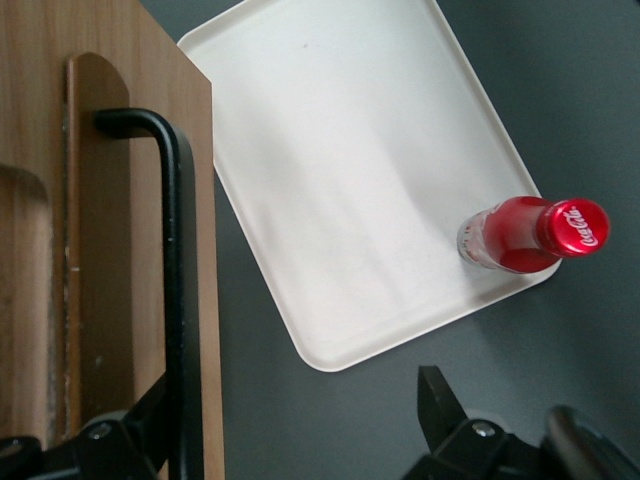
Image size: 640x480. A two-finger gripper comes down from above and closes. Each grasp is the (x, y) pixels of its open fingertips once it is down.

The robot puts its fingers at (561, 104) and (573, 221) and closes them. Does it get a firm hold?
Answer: No

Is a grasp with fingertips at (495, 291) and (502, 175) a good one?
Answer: No

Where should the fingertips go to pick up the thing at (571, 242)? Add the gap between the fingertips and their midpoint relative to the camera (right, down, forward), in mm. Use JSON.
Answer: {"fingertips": [[540, 298], [542, 162]], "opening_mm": 76, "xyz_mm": [121, -6, 213]}

